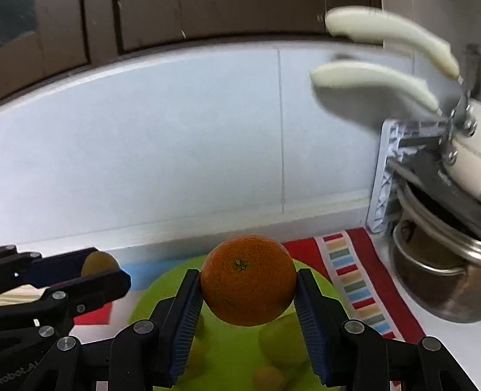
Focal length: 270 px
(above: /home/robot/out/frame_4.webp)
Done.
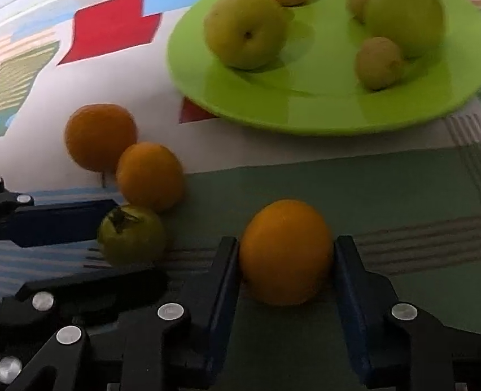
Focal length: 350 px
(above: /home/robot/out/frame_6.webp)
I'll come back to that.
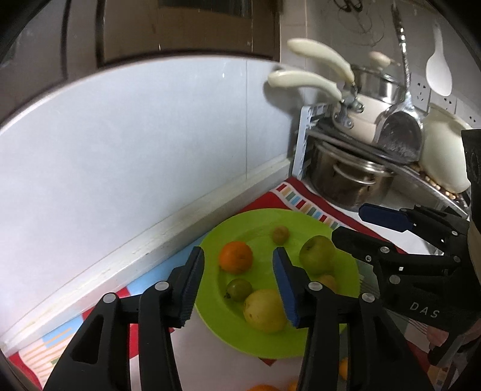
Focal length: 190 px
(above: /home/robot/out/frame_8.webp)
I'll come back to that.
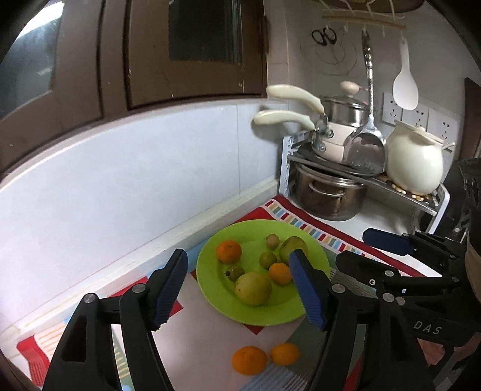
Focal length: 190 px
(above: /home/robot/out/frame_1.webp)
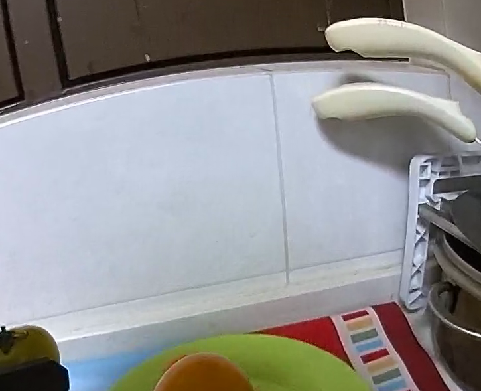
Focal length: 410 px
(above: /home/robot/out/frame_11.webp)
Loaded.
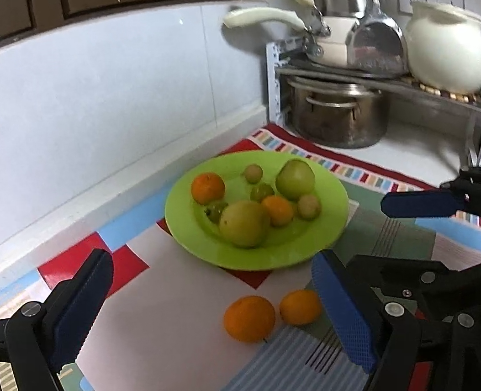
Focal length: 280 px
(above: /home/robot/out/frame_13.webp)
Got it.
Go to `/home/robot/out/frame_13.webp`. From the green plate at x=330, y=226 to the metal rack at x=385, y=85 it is 9.4 inches.
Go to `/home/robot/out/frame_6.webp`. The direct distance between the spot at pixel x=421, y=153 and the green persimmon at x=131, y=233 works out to 5.3 inches.
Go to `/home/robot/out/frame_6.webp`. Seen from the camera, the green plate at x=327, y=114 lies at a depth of 6.1 inches.
